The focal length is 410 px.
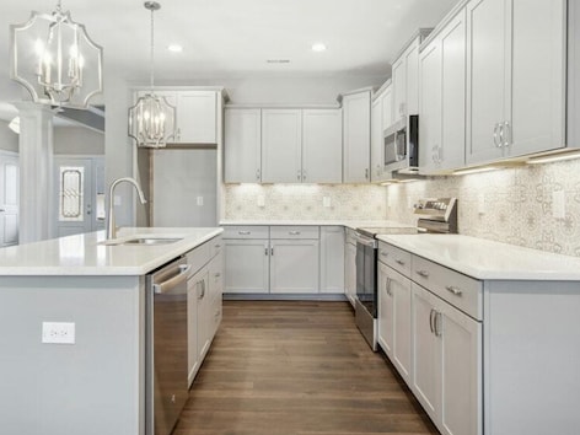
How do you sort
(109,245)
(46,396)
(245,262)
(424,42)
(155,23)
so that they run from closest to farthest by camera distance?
(46,396)
(109,245)
(424,42)
(155,23)
(245,262)

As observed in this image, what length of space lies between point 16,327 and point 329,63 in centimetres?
399

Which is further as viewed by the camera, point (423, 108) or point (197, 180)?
point (197, 180)

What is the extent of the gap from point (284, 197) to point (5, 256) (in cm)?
364

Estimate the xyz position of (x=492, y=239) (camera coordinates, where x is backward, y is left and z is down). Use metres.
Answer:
(-2.71, -1.29, 0.13)

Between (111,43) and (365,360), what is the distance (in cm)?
372

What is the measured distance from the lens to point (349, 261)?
4384 mm

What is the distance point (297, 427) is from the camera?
7.10 feet

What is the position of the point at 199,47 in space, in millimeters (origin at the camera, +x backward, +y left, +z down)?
(-4072, 909, -1713)

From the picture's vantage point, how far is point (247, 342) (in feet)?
11.0

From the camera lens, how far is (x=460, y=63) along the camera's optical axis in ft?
7.88

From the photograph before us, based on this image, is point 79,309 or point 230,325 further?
point 230,325

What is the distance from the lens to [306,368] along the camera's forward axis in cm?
289

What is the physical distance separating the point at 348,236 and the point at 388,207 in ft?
2.87

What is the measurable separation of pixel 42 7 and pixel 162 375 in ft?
10.3

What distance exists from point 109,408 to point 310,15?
3.13 meters

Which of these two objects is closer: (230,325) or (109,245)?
(109,245)

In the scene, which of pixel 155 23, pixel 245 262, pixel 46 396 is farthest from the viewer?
pixel 245 262

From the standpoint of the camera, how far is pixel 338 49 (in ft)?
13.7

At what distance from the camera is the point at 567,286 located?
1602 mm

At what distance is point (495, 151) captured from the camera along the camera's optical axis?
2060 millimetres

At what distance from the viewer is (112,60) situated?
14.7 ft

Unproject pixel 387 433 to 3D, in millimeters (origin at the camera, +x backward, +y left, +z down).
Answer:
(-2127, -485, 1074)
